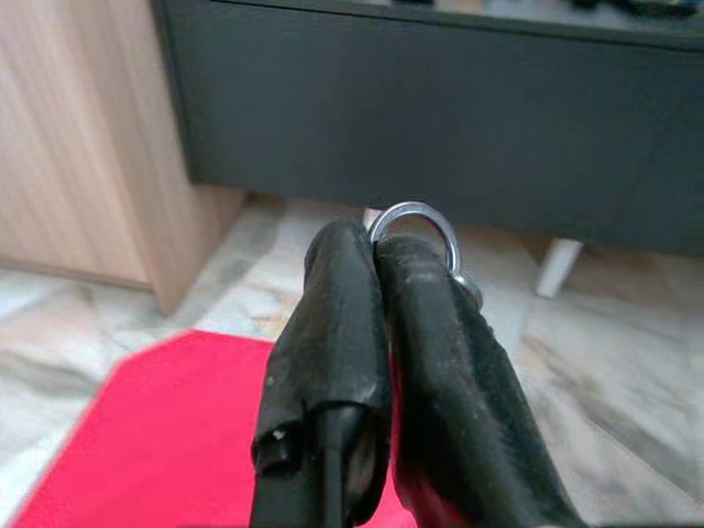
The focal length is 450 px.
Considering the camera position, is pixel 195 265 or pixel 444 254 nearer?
pixel 444 254

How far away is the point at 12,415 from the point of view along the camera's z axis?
2.374 feet

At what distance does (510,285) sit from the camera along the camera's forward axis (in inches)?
40.37

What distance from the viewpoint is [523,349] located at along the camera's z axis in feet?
2.904

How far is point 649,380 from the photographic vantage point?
84.1cm

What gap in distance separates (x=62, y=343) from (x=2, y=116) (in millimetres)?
412

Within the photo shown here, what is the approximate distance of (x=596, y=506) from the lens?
2.193 ft

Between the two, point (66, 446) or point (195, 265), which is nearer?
point (66, 446)

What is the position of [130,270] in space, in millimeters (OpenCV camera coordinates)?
(-412, 20, 823)

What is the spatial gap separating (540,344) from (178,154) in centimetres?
80.0

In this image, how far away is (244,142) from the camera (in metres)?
0.803

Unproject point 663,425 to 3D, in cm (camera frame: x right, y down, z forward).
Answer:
(55.3, 29.3, 77.6)

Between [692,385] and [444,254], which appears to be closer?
[444,254]

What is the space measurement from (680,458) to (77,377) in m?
1.041

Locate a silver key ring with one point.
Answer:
(415, 223)

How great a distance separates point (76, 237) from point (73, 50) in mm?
349

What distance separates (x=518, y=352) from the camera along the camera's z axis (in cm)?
87.8

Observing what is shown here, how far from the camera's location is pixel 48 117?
0.637m
